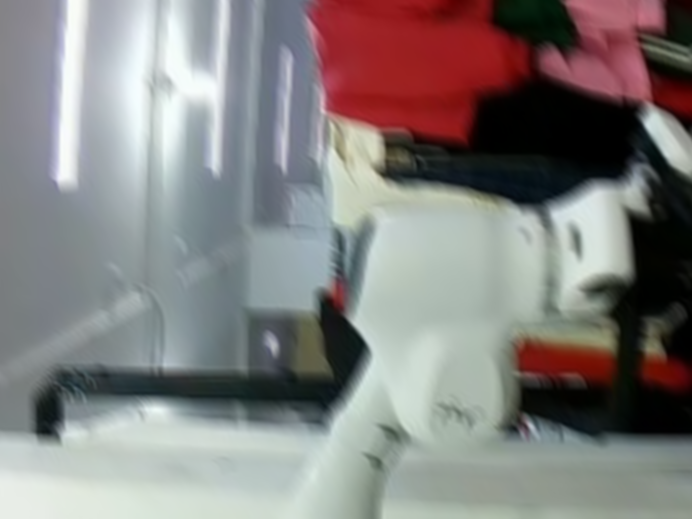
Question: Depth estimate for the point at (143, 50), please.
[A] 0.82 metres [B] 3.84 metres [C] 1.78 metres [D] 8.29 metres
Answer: [B]

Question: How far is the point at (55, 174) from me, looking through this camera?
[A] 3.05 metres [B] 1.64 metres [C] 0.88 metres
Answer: [A]

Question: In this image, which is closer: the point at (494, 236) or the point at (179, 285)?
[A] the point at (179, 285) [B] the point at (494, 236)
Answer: [B]

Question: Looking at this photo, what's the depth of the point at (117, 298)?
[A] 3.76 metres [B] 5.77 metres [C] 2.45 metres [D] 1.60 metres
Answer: [A]

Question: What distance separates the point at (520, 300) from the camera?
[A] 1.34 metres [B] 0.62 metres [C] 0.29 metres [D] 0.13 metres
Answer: [B]

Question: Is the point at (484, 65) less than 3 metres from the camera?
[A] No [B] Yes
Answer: [B]

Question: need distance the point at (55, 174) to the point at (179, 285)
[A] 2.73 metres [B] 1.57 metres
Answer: [B]

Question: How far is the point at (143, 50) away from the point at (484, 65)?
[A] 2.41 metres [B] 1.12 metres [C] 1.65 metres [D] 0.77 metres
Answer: [A]

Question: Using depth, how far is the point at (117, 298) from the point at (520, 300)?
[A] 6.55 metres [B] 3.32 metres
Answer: [B]

